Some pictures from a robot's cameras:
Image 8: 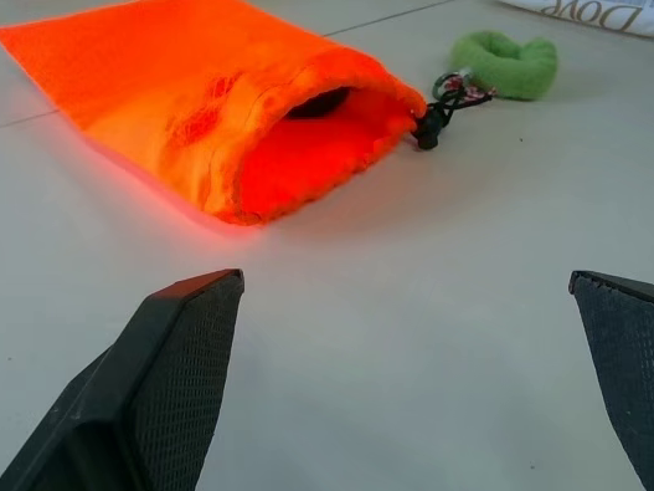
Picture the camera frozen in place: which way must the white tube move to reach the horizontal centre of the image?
Left
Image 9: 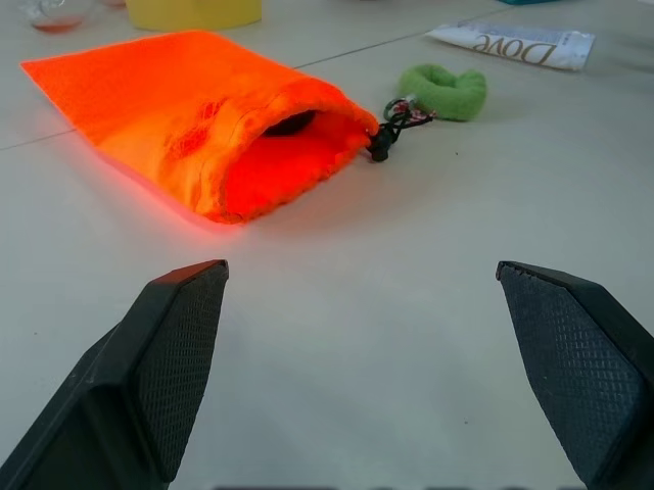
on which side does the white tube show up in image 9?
Right
